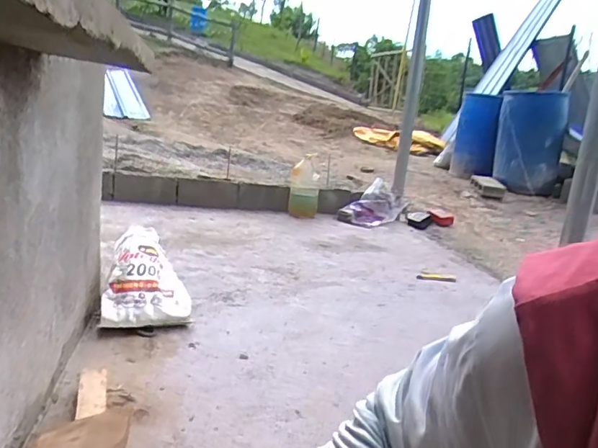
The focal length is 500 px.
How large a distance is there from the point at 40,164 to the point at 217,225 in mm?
1728

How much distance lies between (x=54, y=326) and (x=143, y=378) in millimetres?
251

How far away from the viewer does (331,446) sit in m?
0.385

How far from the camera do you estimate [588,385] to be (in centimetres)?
19.7

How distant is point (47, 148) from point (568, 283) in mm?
946

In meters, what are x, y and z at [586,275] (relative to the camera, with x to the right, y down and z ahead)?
(0.122, 0.022, 0.212)

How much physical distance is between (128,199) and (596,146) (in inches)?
85.84

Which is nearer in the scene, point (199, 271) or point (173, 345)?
point (173, 345)

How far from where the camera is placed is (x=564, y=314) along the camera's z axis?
0.677ft

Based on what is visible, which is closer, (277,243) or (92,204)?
(92,204)

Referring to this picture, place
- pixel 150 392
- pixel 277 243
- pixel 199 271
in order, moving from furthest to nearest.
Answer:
pixel 277 243, pixel 199 271, pixel 150 392

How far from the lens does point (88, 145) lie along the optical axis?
3.990ft

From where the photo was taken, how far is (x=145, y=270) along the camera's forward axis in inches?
58.53

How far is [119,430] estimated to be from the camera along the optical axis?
2.930 feet

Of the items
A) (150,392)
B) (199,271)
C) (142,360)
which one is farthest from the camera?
(199,271)

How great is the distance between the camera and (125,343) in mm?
1368

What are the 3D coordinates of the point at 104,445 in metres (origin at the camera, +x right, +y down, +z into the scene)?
(-0.338, 0.384, 0.866)

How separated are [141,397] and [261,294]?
0.703m

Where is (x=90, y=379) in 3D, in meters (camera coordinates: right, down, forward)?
(-0.447, 0.334, 1.071)

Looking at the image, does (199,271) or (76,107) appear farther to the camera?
(199,271)

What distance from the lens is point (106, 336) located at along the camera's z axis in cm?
137.7

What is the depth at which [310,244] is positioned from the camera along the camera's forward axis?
8.141ft

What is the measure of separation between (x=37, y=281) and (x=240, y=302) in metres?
0.818
